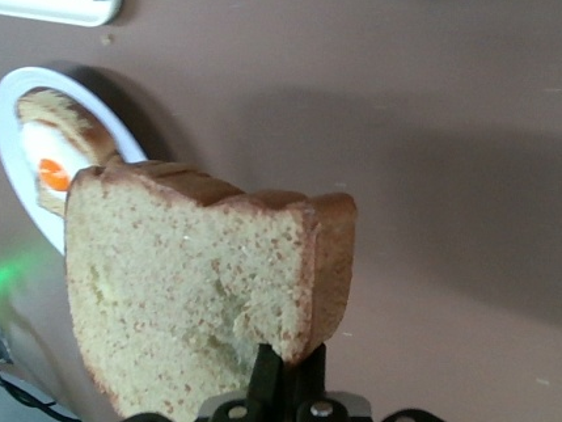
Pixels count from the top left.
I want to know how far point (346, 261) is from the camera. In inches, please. I'd say 6.1 in.
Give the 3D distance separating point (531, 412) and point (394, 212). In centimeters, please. 16.8 cm or so.
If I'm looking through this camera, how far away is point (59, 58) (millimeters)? Depth: 437 mm.
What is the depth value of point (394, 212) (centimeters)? It's 32.0 cm away.
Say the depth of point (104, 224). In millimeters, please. Close to 193 mm.
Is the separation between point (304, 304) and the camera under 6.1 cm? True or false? False
